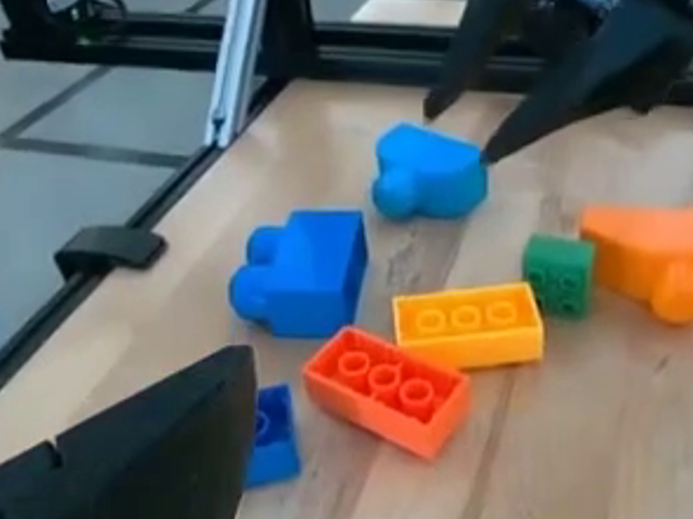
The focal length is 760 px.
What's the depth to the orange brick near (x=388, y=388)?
roughly 30.8 cm
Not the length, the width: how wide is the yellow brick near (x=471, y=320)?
roughly 3.8 cm
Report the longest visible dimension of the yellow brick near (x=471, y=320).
roughly 6.7 cm
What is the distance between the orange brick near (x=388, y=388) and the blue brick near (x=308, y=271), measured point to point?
roughly 7.7 cm
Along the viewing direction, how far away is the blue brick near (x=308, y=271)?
roughly 35.6 cm
